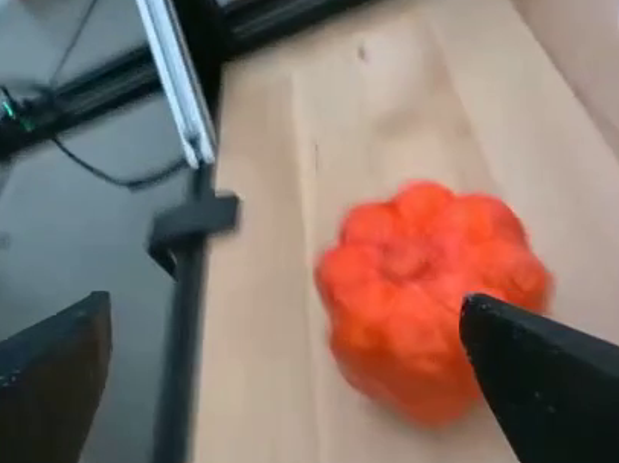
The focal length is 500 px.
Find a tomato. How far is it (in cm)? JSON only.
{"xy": [427, 300], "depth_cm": 14.8}
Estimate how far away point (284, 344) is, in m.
0.223
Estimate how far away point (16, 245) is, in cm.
205.0
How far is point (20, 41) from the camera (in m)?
3.985
